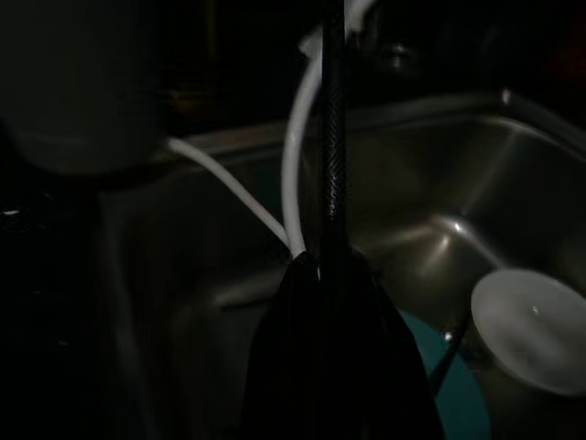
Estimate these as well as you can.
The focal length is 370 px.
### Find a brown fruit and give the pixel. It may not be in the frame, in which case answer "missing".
missing

